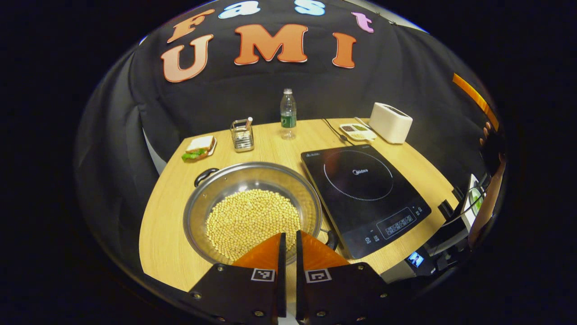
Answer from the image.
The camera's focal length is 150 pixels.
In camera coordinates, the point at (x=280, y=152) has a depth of 47.5 centimeters.
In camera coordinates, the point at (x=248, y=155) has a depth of 46.7 centimeters.
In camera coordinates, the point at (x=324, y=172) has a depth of 33.5 centimeters.
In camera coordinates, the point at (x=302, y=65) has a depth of 52.4 centimeters.
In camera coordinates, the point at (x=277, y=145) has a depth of 51.1 centimeters.
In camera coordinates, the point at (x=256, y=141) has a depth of 54.1 centimeters.
